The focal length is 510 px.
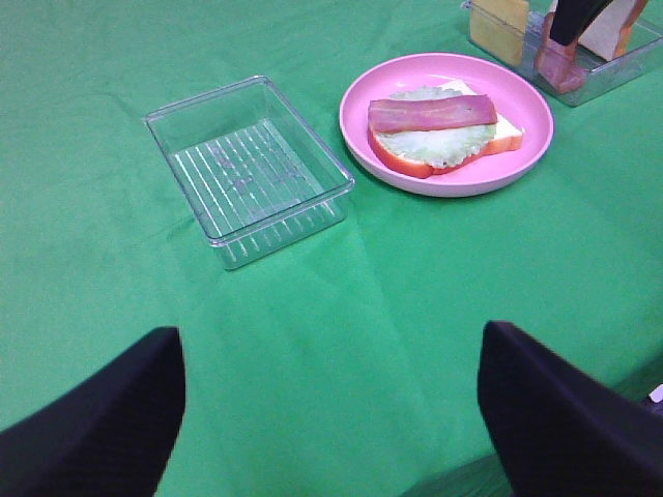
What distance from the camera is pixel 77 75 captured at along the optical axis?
63.9cm

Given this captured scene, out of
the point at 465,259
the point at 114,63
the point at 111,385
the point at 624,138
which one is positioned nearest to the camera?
the point at 111,385

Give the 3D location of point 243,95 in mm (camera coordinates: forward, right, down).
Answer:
(540, -90, -137)

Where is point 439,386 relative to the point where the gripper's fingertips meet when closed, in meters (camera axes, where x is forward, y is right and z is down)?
(0.245, 0.079, 0.083)

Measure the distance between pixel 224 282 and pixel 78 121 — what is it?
0.293 metres

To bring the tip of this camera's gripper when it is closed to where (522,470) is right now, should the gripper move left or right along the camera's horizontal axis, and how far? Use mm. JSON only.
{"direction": "right", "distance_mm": 38}

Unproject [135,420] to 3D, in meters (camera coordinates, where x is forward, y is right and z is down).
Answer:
(0.093, -0.035, 0.035)

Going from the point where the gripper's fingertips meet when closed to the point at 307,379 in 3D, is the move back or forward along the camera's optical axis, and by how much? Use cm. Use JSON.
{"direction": "forward", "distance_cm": 25.1}

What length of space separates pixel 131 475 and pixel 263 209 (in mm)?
394

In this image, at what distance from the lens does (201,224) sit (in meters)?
0.415

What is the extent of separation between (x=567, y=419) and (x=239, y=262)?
372 millimetres

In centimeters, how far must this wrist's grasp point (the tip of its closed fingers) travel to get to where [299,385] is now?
26.3

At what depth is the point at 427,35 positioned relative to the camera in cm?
67.1

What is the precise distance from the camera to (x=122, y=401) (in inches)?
3.46

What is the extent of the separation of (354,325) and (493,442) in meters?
0.288

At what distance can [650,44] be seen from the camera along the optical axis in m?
0.556

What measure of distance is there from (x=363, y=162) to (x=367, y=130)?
0.058 meters

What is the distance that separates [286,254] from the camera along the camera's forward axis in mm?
447

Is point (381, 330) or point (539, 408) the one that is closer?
point (539, 408)

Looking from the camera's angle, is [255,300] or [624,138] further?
[624,138]

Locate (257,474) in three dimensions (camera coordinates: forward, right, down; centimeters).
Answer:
(33.2, -4.6, 16.1)

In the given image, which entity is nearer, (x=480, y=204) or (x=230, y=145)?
(x=480, y=204)

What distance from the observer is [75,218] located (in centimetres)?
48.1

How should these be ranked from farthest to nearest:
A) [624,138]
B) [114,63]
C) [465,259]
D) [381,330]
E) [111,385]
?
[114,63]
[624,138]
[465,259]
[381,330]
[111,385]

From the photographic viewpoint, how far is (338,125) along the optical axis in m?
0.558

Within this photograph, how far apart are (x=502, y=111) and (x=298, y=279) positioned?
0.966 ft

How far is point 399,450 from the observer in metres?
0.339
